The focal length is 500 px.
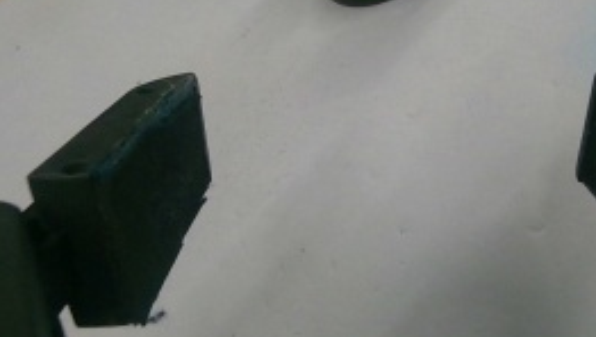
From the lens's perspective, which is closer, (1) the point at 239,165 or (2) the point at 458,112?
(2) the point at 458,112

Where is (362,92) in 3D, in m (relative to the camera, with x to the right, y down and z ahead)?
(0.023, -0.027, 0.172)

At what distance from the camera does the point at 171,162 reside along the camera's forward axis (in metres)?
0.092

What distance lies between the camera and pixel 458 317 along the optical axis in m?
0.121

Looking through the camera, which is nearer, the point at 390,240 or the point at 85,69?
the point at 390,240

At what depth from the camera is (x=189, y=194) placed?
100 mm

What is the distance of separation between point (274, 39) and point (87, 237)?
151mm

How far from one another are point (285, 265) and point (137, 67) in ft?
0.459

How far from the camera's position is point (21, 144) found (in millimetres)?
252

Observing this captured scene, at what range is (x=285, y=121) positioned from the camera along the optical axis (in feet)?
0.597

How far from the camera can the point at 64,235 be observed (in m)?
0.075

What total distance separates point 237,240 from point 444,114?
7.8 cm

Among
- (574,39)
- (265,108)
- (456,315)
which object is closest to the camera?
(456,315)

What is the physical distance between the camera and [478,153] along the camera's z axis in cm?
14.0

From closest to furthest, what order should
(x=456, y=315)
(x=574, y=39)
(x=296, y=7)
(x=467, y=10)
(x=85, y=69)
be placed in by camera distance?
1. (x=456, y=315)
2. (x=574, y=39)
3. (x=467, y=10)
4. (x=296, y=7)
5. (x=85, y=69)

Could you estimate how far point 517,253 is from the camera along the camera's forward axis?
0.122 m

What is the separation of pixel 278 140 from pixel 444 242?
0.239 feet

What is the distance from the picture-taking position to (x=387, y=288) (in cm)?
13.4

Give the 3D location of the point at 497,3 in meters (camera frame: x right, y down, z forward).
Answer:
(0.071, -0.059, 0.165)

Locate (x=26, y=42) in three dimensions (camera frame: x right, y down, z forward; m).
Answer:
(-0.159, -0.075, 0.311)

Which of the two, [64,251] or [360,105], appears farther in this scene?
[360,105]

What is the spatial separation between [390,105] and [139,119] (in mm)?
98
